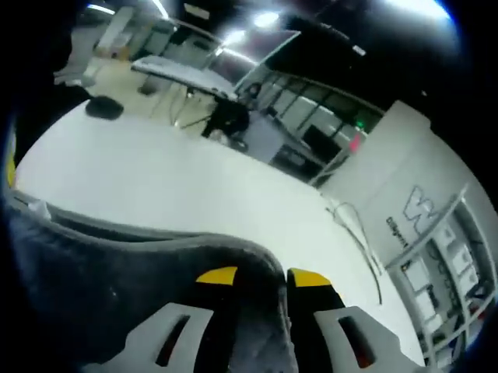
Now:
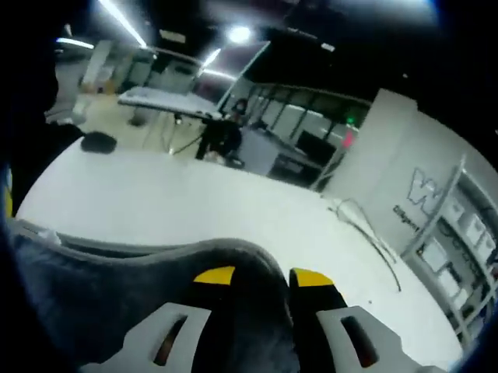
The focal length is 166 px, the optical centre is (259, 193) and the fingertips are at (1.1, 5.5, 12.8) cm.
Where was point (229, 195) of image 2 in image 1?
[228, 181]
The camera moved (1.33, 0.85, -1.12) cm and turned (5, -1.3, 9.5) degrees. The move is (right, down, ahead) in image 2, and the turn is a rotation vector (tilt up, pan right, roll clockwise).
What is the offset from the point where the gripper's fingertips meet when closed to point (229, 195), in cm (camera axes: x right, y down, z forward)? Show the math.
In image 1: (228, 181)
Lens distortion: small
With the camera's turn undone = (228, 181) rotated by (-5, 1.3, -9.5) degrees = (232, 200)
Parallax in y = 200 − 195 = 5 px, too small to triangulate
Depth ≈ 34.5 cm
Right of the camera ≈ -6.1 cm
Down from the camera ≈ 0.3 cm
From the fingertips = (right, down, depth) − fingertips = (-6.1, 0.3, 34.5) − (1.1, 5.5, 12.8) = (-7.2, -5.2, 21.7) cm
Between the fingers? no
